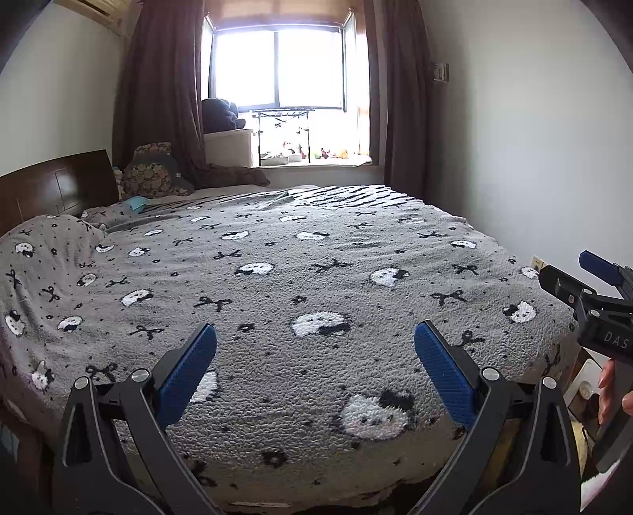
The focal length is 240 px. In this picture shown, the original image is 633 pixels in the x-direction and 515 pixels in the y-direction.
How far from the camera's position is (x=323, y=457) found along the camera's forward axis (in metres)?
0.208

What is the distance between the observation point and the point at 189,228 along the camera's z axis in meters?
0.871

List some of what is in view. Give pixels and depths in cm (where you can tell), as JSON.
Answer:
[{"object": "dark wooden headboard", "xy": [52, 190]}, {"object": "white box", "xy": [230, 147], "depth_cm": 163.7}, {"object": "window sill", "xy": [317, 163]}, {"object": "patterned cushion", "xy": [152, 170], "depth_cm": 136.3}, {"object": "grey cat-and-bow blanket", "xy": [301, 277], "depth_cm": 54.2}]

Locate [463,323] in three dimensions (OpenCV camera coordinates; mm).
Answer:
(265, 124, 372)

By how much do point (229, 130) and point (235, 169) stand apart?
1.152ft

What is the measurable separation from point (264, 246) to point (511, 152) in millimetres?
1593

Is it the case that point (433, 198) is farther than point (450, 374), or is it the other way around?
point (433, 198)

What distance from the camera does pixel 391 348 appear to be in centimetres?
34.6

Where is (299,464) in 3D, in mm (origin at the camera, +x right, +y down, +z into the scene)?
(-21, 239, 201)

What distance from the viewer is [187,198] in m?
1.420

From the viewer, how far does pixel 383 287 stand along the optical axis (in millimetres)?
500

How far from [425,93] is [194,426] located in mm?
2252

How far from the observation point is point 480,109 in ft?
4.041

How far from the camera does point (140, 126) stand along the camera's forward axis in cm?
130.4

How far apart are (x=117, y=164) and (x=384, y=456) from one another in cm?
214.9

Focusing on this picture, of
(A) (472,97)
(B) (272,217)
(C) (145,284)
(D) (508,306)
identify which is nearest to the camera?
(D) (508,306)

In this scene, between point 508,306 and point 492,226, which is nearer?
point 508,306

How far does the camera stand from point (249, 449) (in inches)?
8.23
